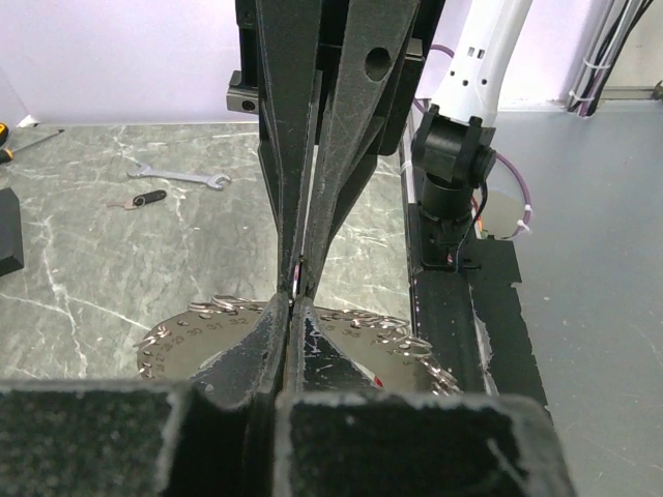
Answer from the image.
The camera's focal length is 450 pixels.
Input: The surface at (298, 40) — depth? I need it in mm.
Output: 134 millimeters or so.
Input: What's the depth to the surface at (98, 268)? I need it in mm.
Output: I'd estimate 561 millimeters.
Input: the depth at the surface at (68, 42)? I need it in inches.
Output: 29.2 inches from the camera.
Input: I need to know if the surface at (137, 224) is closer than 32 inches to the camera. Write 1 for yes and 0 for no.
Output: 1
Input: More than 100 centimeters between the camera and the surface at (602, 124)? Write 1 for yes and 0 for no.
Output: 0
